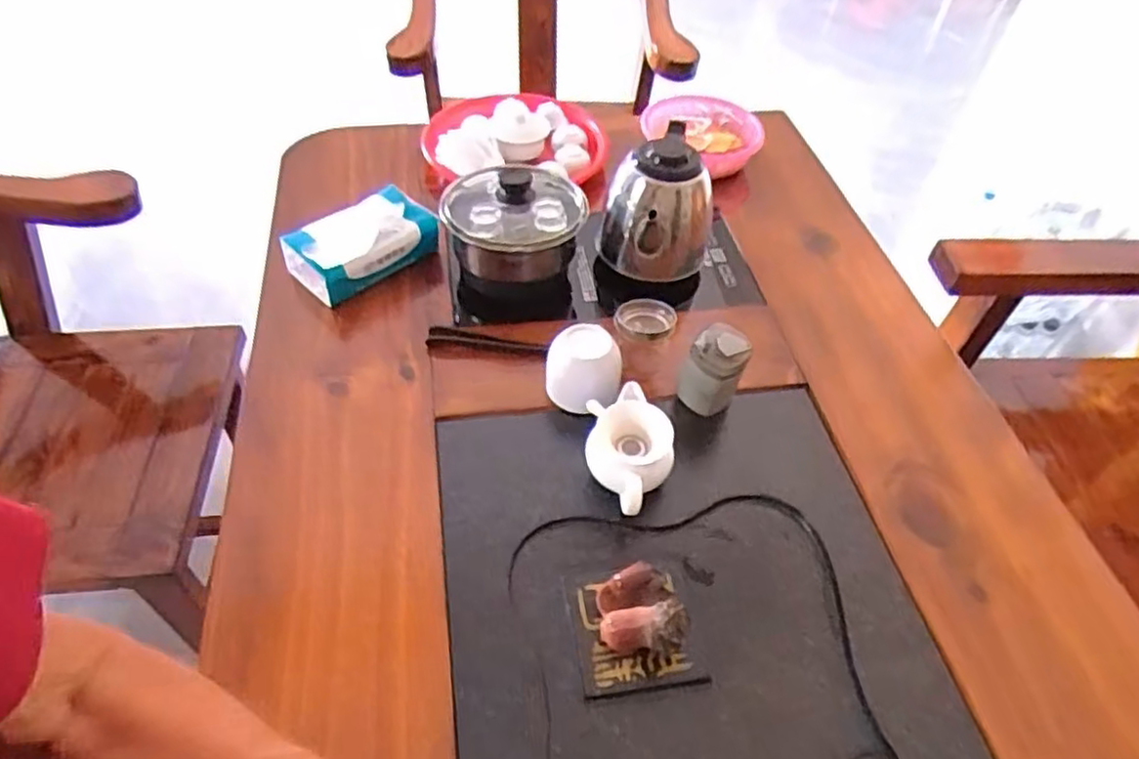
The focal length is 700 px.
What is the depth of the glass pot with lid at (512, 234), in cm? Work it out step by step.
Edges: (512, 165), (512, 323)
Physical size ≈ 18.6 cm
Apparent size = 323 - 165 = 158 px
Depth = focal length × physical size / apparent size = 700 × 18.6 / 158 = 82.4 cm
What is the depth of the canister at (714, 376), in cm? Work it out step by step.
Edges: (732, 326), (692, 412)
Physical size ≈ 9.4 cm
Apparent size = √((732 - 692)² + (412 - 326)²) = 95 px
Depth = focal length × physical size / apparent size = 700 × 9.4 / 95 = 69.3 cm
